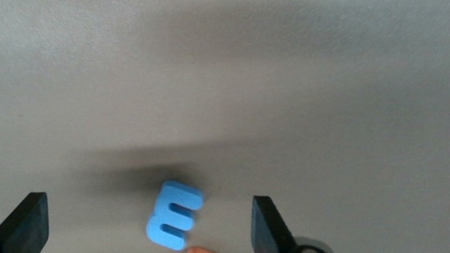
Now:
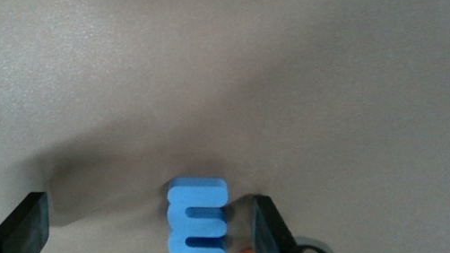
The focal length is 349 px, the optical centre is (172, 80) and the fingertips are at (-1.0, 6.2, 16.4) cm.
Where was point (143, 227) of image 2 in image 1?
[134, 203]
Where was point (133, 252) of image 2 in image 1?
[118, 220]
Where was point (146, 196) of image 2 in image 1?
[144, 185]
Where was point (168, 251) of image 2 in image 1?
[145, 229]
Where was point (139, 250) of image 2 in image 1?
[124, 220]
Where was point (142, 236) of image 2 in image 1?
[131, 209]
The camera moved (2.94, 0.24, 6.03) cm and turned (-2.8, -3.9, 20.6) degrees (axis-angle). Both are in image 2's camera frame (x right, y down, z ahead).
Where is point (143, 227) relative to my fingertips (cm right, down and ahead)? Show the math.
Same point in image 1: (134, 203)
Lens distortion: small
Without the rotation = (134, 203) rotated by (2.8, 3.9, -20.6) degrees = (200, 186)
Parallax in x = 200 - 143 = 57 px
Pixels from centre = 200 - 172 = 28 px
Depth = (focal length × move right - pixels from centre × move ahead) / parallax = (349 × 2.94 - 28 × 6.03) / 57 = (1026.06 - 168.84) / 57 = 857.22 / 57 = 15.0 cm
Right of the camera = (x - centre x) × depth / focal length = (143 - 172) × 15.0 / 349 = -1.2 cm
Down from the camera = (y - centre y) × depth / focal length = (227 - 80) × 15.0 / 349 = 6.3 cm
From the fingertips = (right, down, depth) - fingertips = (-1.2, 6.3, 15.0) - (-1.0, 6.2, 16.4) = (-0.2, 0.1, -1.4) cm
Between the fingers? yes
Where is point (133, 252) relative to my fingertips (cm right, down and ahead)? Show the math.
Same point in image 1: (118, 220)
Lens distortion: small
Without the rotation = (118, 220) rotated by (2.8, 3.9, -20.6) degrees = (191, 206)
Parallax in x = 191 - 133 = 58 px
Pixels from centre = 191 - 172 = 19 px
Depth = (focal length × move right - pixels from centre × move ahead) / parallax = (349 × 2.94 - 19 × 6.03) / 58 = (1026.06 - 114.57) / 58 = 911.49 / 58 = 15.7 cm
Right of the camera = (x - centre x) × depth / focal length = (133 - 172) × 15.7 / 349 = -1.8 cm
Down from the camera = (y - centre y) × depth / focal length = (252 - 80) × 15.7 / 349 = 7.7 cm
From the fingertips = (right, down, depth) - fingertips = (-1.8, 7.7, 15.7) - (-1.0, 6.2, 16.4) = (-0.8, 1.5, -0.7) cm
Between the fingers? maybe
